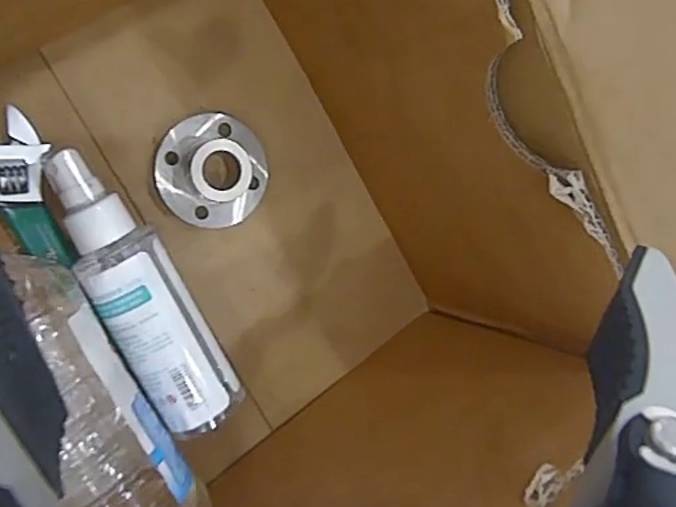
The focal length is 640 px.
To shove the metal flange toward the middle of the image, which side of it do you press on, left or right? left
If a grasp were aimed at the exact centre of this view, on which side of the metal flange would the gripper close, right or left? right
